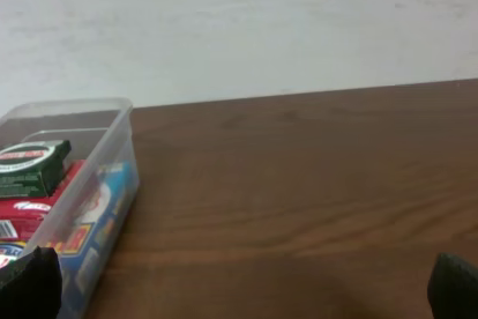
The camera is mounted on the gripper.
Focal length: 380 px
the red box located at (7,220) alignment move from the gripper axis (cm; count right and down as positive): [-19.2, 10.9]
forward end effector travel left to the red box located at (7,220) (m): 0.174
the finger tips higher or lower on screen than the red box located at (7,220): lower
